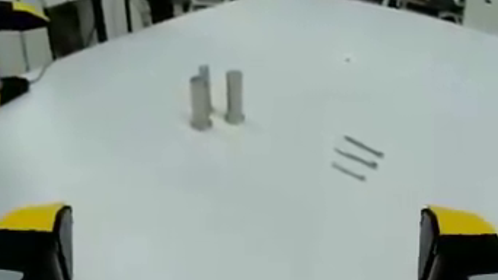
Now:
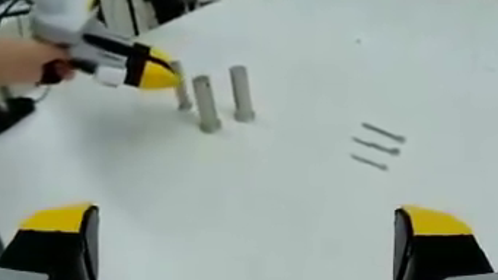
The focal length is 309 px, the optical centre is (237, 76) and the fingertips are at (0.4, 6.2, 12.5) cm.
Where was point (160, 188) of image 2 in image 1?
[148, 179]
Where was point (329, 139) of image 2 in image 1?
[313, 148]
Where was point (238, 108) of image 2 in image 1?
[229, 110]
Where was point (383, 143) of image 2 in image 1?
[363, 156]
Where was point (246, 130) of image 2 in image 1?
[235, 132]
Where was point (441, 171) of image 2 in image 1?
[416, 187]
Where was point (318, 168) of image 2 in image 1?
[300, 173]
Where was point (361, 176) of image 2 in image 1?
[340, 186]
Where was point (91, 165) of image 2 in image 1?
[81, 151]
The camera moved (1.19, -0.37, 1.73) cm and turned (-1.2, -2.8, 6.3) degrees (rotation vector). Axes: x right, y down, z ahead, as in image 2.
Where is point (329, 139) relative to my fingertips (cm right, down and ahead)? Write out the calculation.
Match in image 1: (313, 148)
Lens distortion: small
Corrected for the turn = (313, 148) rotated by (1.2, 2.8, -6.3) degrees = (336, 133)
Parallax in x = 336 − 329 = 7 px, too small to triangulate
Depth by eye ≈ 31.1 cm
Right of the camera ≈ 9.7 cm
Down from the camera ≈ 6.6 cm
Offset = (right, down, depth) − fingertips = (9.7, 6.6, 31.1) − (0.4, 6.2, 12.5) = (9.3, 0.4, 18.6) cm
Between the fingers? no
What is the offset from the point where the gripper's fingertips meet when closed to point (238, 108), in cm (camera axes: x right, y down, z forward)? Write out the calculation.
Match in image 1: (229, 110)
Lens distortion: small
Corrected for the turn = (229, 110) rotated by (1.2, 2.8, -6.3) degrees = (247, 103)
Parallax in x = 247 − 238 = 9 px, too small to triangulate
Depth by eye ≈ 35.7 cm
Right of the camera = (x − centre x) × depth ÷ focal length = (238 − 237) × 35.7 ÷ 309 = 0.1 cm
Down from the camera = (y − centre y) × depth ÷ focal length = (108 − 76) × 35.7 ÷ 309 = 3.7 cm
Offset = (right, down, depth) − fingertips = (0.1, 3.7, 35.7) − (0.4, 6.2, 12.5) = (-0.3, -2.5, 23.2) cm
Between the fingers? no
